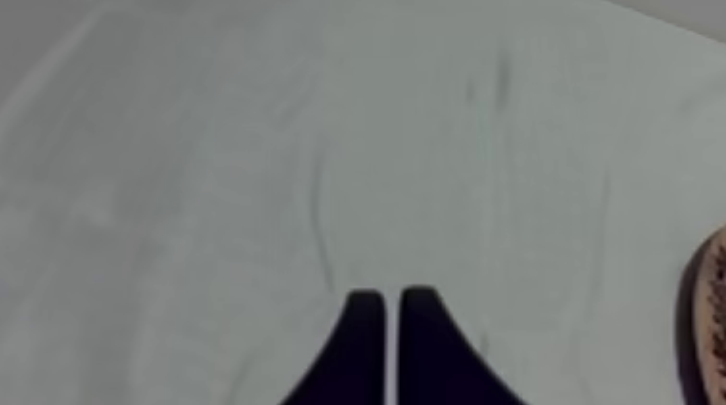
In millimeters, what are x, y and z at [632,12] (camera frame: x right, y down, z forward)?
(249, -174, 639)

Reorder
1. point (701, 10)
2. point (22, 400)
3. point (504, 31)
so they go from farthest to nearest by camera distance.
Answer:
point (701, 10) → point (504, 31) → point (22, 400)

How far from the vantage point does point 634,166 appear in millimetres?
474

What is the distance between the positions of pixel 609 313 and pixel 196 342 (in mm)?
213

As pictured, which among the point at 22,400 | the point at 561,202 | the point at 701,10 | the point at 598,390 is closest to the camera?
the point at 22,400

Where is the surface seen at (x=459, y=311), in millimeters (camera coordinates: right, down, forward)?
(47, 54, 359)

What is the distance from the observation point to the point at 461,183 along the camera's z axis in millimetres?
423

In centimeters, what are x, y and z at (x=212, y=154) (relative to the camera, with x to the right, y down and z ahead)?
(-8.2, -2.6, 39.8)

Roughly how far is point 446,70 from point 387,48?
1.70 inches

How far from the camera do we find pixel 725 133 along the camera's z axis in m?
0.533

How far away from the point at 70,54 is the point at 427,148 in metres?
0.227

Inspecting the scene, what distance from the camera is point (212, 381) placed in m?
0.306

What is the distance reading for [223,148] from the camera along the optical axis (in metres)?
0.402

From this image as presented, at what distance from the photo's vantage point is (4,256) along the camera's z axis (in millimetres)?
322

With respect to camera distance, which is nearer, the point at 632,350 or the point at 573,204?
the point at 632,350

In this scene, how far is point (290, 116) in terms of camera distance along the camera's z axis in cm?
43.3

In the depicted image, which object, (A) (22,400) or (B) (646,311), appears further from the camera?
(B) (646,311)

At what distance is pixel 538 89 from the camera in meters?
0.511

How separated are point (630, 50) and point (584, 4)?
0.223 ft

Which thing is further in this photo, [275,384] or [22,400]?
[275,384]

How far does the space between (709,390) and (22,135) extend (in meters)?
0.385

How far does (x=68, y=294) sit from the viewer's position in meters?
0.318

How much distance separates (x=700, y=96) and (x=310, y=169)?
350 mm
